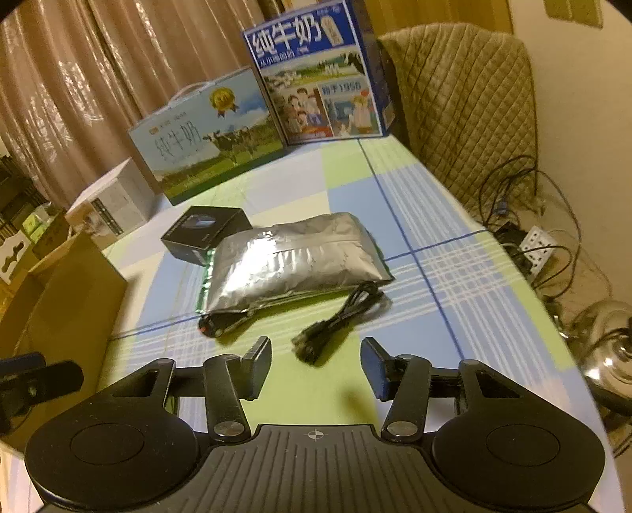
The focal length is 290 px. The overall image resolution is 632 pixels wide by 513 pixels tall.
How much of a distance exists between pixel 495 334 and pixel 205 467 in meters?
0.239

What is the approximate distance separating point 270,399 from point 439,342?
151 mm

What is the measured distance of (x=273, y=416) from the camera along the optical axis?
0.226 metres

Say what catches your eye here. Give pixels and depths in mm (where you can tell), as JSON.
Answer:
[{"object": "black box", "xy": [205, 232], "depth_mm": 375}, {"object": "coiled black cable", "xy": [340, 319]}, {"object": "metal pot", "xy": [609, 347]}, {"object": "open cardboard box", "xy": [59, 299]}, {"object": "power strip", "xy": [536, 245], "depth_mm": 522}, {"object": "silver foil pouch", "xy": [293, 259], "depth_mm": 285}]

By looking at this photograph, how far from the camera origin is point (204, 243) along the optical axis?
35.8 centimetres

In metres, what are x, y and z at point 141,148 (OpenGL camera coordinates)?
(-0.349, 0.254, -0.484)

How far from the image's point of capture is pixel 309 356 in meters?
0.246

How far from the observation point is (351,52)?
0.395 m

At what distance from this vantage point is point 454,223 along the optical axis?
0.310 m

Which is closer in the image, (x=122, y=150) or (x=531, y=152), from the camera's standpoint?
(x=531, y=152)

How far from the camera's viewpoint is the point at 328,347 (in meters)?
0.258

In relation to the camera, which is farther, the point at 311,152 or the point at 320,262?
the point at 311,152

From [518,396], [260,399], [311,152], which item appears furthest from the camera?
[311,152]

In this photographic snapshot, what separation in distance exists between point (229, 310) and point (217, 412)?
237mm

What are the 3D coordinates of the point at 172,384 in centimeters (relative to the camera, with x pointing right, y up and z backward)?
(-4.4, -3.4, -7.9)

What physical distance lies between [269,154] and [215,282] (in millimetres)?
364

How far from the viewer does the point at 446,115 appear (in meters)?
0.547

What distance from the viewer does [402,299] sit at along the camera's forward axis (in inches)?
10.52
